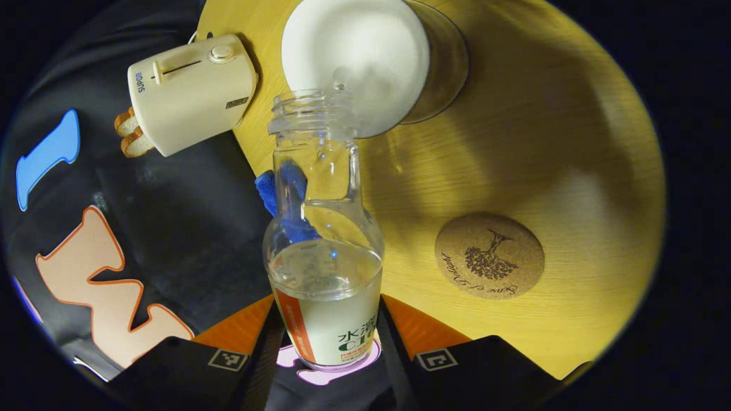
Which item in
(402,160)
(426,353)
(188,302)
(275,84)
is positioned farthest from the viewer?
(188,302)

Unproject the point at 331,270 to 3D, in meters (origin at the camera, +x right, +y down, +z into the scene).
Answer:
(-0.013, 0.030, 0.086)

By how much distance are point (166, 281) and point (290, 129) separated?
1.448 feet

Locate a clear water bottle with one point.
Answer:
(323, 230)

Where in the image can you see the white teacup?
(354,55)

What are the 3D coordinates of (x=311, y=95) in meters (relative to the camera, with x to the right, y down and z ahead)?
(-0.019, -0.048, 0.074)

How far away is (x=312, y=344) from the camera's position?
0.321 ft

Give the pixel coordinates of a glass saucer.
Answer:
[444,69]

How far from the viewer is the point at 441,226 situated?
0.561ft

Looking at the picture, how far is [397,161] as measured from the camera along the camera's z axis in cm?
16.8

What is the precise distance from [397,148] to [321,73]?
0.081 m

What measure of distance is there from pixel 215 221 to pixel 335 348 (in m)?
0.390

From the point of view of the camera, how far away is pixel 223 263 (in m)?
0.367

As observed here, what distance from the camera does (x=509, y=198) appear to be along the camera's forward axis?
12.0 cm

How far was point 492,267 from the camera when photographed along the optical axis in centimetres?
14.0

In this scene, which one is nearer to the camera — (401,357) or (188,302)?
(401,357)

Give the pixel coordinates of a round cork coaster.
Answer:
[489,256]

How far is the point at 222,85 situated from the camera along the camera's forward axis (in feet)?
0.589

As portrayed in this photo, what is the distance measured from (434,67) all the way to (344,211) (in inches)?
3.99

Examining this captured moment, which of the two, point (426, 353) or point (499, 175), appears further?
point (499, 175)

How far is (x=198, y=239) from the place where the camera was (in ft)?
1.115
